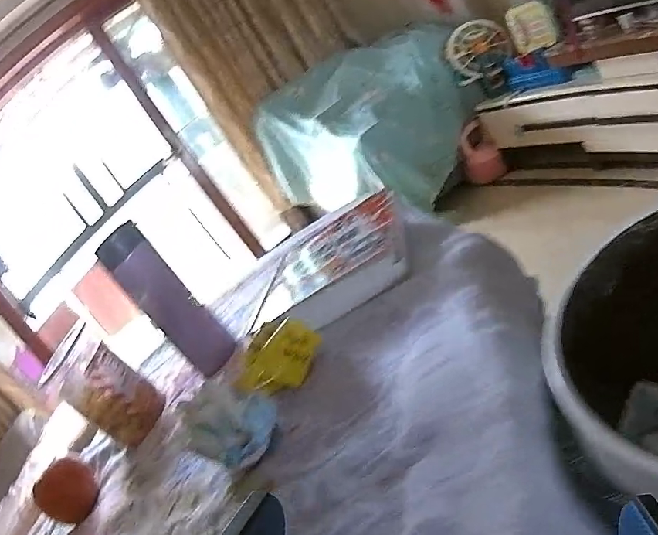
> State how much farther from the camera pixel (301,516) is than pixel (490,478).
Approximately 6.0 cm
> Let me check the distance from the wad at (228,424) to pixel (631,114).
Approximately 132.4 cm
> camera to the wad at (228,424) distance pls
Approximately 30.0 cm
> Tell me if pixel (406,25) is beyond 500 cm from the camera.
No
> Between pixel (301,516) and pixel (148,522), what's the distance?
Approximately 19.6 cm
> what is distance between pixel (406,25) and pixel (401,262)
Approximately 207.8 cm
> Tell me the distance between pixel (490,478) and pixel (71,134).
Approximately 359.0 cm
> the camera and pixel (401,262) more than 74 cm apart?
No
